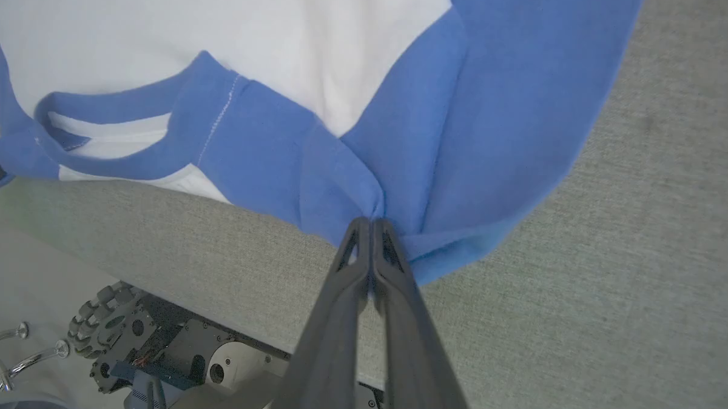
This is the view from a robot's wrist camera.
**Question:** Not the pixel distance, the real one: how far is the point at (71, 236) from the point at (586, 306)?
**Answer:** 33.0 centimeters

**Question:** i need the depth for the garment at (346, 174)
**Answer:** 12.4 centimeters

